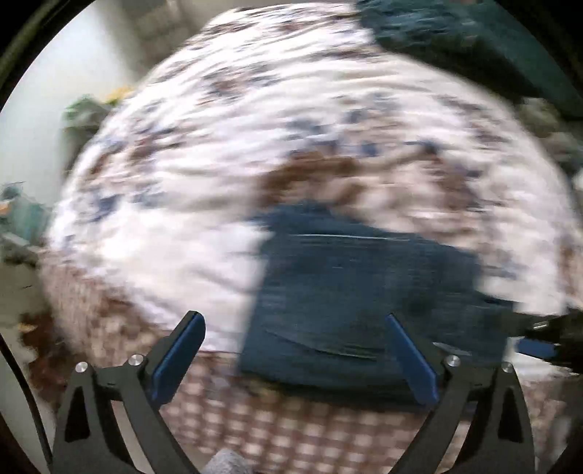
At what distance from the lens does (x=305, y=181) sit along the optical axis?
0.274 m

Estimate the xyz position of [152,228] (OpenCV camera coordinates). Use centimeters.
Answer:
(-20.7, -2.9, 28.0)

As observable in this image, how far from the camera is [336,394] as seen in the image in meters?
0.181

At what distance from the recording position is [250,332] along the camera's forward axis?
0.686 feet

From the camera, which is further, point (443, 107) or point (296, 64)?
point (296, 64)

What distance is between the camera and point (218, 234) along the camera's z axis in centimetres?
26.4

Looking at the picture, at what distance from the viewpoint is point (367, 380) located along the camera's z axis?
0.177 meters

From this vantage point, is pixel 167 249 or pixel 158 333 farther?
pixel 167 249

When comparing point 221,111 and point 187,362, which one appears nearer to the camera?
point 187,362

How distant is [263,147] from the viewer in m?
0.301

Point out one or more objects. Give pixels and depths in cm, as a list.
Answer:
- jeans (350, 303): 20.3 cm

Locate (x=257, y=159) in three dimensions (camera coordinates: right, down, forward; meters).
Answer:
(-0.051, -0.124, 0.295)

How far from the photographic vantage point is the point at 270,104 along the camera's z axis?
1.106ft

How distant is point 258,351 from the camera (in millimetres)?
202

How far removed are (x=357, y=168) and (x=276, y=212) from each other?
12.4 cm

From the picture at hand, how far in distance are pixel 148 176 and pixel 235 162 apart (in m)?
0.174

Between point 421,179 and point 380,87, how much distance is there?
229 mm

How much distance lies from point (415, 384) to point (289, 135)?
0.331m
